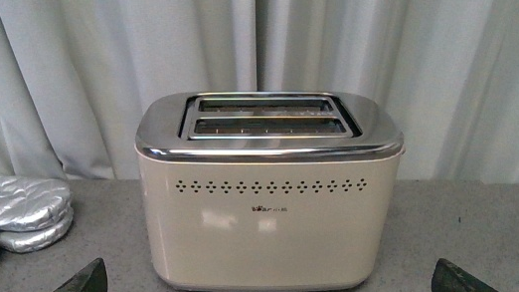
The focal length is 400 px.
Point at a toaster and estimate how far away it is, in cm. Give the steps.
Pixel: (266, 185)
Opposite edges: (142, 191), (391, 191)
Apparent span = 391 - 142 = 249 px
Actual span: about 23.3 cm
Distance = focal length * actual span / apparent span = 400 * 23.3 / 249 = 37.4 cm
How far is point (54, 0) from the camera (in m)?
0.518
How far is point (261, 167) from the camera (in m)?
0.338
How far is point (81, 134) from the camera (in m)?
0.598
